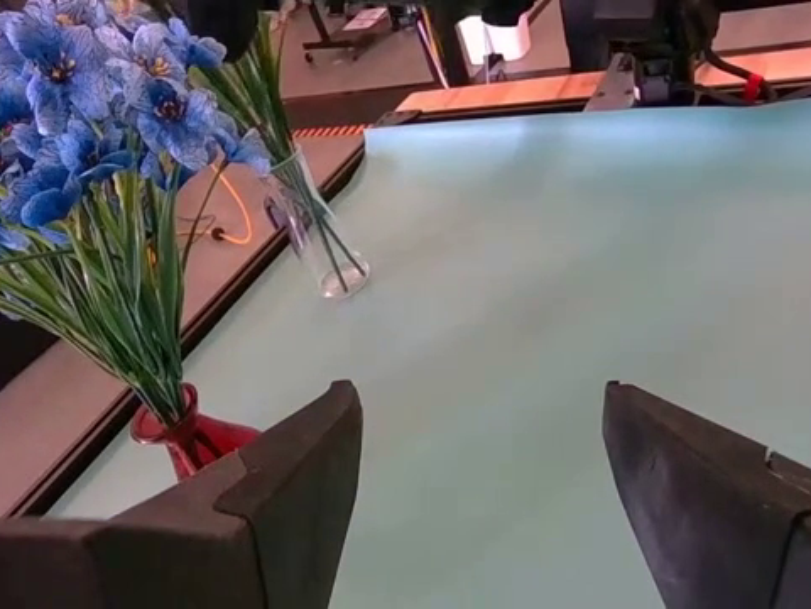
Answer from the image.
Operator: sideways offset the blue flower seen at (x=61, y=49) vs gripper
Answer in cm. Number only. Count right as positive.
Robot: -13.5
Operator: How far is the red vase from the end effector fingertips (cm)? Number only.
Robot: 28.3
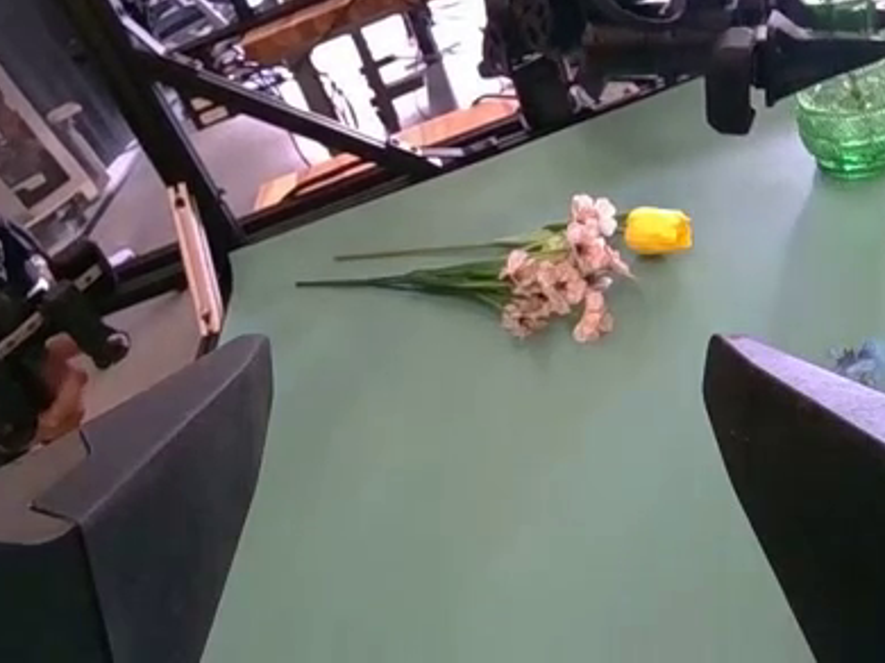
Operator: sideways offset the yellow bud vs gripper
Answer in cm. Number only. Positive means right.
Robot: 14.4
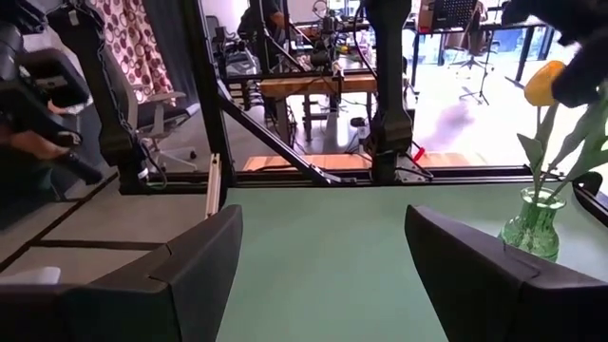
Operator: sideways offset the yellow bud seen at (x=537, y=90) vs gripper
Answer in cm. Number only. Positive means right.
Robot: 22.5
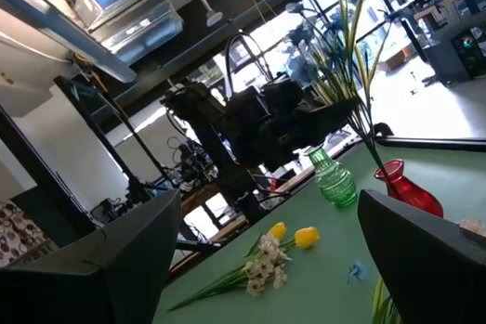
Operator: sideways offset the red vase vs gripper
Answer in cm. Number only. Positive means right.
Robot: 21.1
